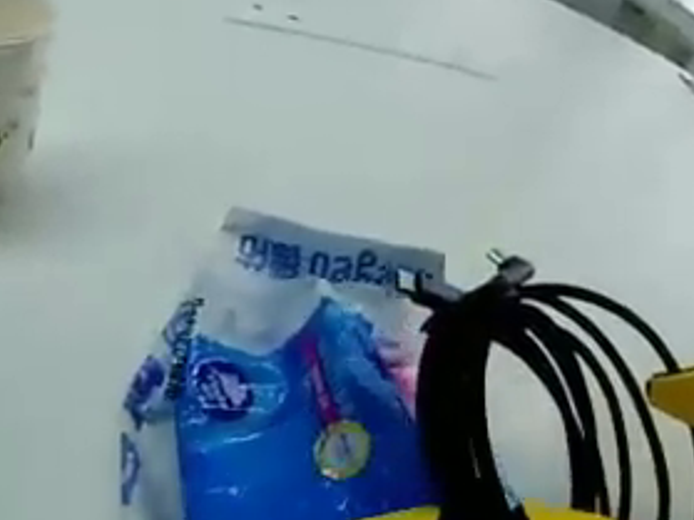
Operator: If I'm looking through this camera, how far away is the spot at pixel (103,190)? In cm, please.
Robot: Approximately 24.1 cm.
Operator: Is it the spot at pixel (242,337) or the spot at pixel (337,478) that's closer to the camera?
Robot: That would be the spot at pixel (337,478).
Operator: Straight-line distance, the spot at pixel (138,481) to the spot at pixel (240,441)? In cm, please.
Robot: About 3.9 cm apart.
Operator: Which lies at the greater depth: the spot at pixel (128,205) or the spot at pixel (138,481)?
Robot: Farther: the spot at pixel (128,205)
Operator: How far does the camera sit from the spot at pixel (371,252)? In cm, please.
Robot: Looks like 23.1 cm.
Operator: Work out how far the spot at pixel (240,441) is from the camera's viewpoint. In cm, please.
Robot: About 16.8 cm.
